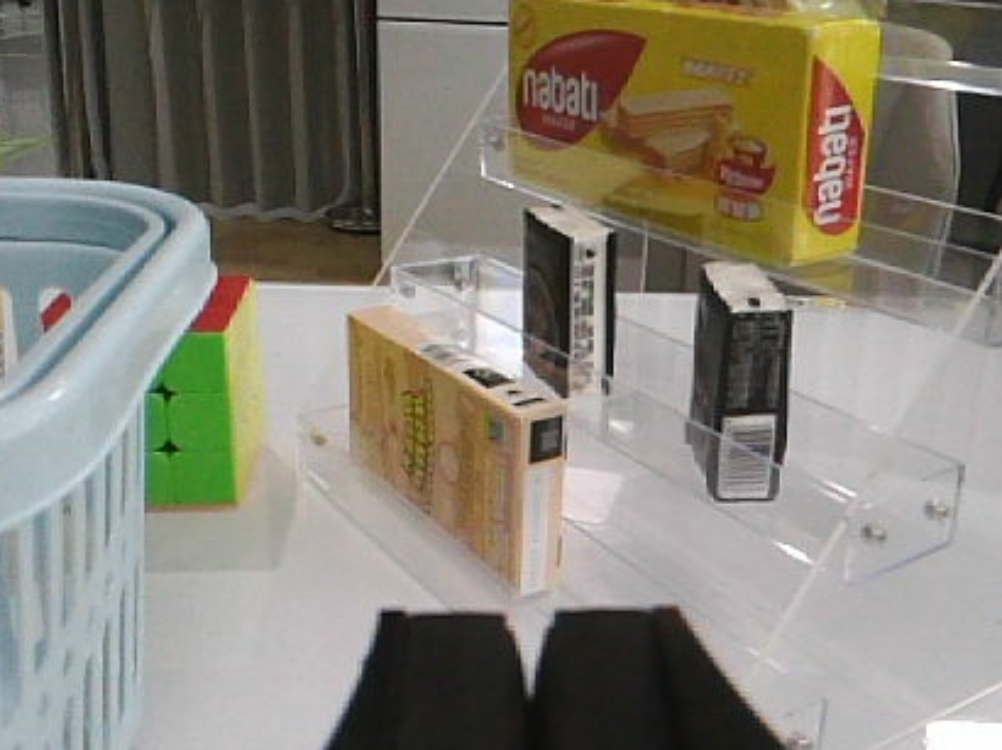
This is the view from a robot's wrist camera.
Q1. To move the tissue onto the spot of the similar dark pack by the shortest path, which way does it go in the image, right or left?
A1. Left

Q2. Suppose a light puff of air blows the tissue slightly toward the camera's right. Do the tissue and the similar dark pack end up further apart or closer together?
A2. Further apart

